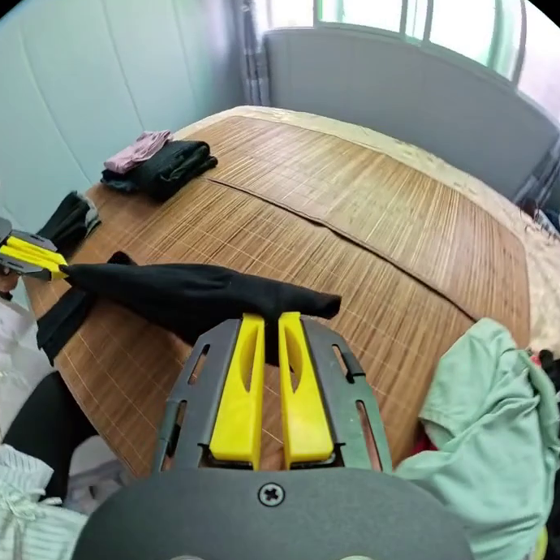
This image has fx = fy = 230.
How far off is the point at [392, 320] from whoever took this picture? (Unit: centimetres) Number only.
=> 48.3
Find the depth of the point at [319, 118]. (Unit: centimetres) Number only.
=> 130.3
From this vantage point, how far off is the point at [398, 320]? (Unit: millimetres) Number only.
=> 483
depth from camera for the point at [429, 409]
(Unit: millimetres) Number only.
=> 308
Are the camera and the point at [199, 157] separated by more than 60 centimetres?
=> Yes.
